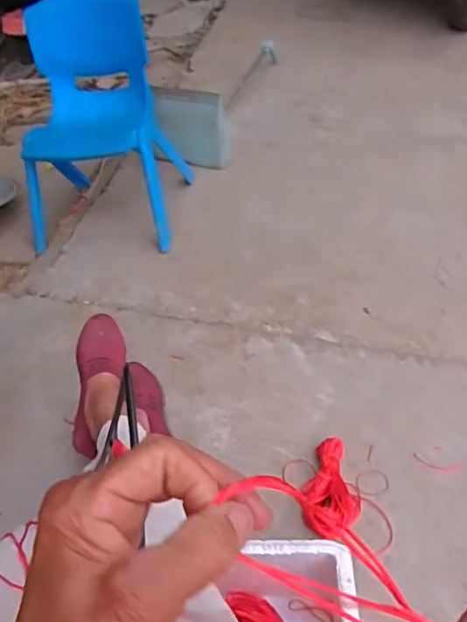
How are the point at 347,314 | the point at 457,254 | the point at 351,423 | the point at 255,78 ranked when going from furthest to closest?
1. the point at 255,78
2. the point at 457,254
3. the point at 347,314
4. the point at 351,423

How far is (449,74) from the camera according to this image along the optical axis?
6.944 ft

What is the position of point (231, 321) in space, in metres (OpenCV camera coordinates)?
(-0.005, 0.023, 1.224)

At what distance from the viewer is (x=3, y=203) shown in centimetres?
154.2

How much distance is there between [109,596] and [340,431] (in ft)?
2.735

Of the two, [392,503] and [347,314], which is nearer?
[392,503]

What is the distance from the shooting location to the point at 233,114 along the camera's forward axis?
6.424 ft

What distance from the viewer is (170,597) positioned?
0.189 meters

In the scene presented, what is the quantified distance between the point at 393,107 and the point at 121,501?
1.975m

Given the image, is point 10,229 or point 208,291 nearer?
point 208,291

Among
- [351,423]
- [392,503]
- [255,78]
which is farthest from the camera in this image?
[255,78]

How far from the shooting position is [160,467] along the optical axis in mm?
219

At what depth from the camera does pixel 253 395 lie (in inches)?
41.71

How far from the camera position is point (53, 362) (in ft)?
3.670

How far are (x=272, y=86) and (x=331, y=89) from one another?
0.704ft

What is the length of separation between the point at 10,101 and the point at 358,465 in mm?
2059

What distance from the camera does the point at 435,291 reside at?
1250mm

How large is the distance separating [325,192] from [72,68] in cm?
73.9

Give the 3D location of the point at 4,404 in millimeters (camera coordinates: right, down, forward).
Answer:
(-453, 185, 1075)

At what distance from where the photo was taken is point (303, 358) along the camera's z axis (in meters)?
1.131

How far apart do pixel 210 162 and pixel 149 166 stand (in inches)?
15.80

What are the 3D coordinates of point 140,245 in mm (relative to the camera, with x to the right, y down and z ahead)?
(-242, -171, 1440)

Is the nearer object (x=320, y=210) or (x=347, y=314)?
(x=347, y=314)
